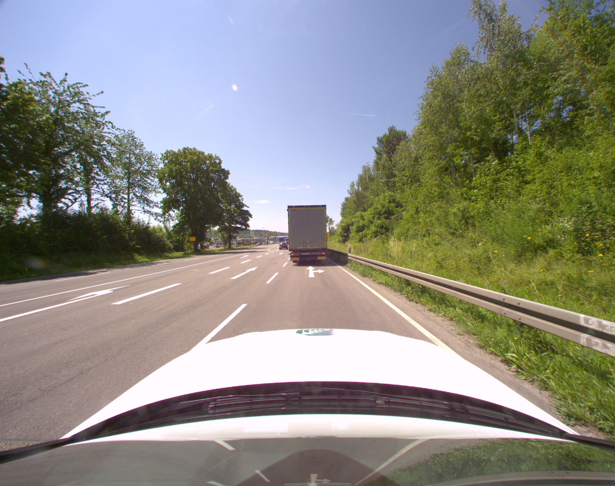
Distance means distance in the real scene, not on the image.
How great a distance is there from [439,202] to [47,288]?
796 inches

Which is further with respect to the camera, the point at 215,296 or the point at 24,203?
the point at 24,203

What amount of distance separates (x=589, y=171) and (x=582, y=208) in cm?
212

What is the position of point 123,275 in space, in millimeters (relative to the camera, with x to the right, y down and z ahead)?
(-9922, 1752, 12161)

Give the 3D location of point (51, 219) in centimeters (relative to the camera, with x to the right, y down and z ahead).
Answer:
(-2218, -187, 1958)

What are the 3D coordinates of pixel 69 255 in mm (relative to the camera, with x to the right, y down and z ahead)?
(-20441, 1188, 19376)

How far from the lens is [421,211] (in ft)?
57.4

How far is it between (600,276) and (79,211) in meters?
33.4

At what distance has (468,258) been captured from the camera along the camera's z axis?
849 cm

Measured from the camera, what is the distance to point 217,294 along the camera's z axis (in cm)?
694

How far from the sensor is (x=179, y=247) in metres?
43.7

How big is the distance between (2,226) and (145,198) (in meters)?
16.1

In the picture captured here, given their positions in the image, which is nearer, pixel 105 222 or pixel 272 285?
pixel 272 285

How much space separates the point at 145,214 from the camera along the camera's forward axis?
102 ft

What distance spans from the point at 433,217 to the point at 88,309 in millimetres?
18116

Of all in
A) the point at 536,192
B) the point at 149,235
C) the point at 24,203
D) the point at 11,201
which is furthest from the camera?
the point at 149,235

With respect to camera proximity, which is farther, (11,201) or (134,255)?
(134,255)

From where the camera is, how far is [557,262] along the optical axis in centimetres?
624

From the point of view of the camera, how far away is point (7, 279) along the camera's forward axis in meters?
12.4

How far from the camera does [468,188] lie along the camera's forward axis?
1384 cm

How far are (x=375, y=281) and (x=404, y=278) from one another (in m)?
2.06

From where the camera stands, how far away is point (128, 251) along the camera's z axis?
2701cm

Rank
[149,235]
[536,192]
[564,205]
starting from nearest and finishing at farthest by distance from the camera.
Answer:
[564,205] < [536,192] < [149,235]
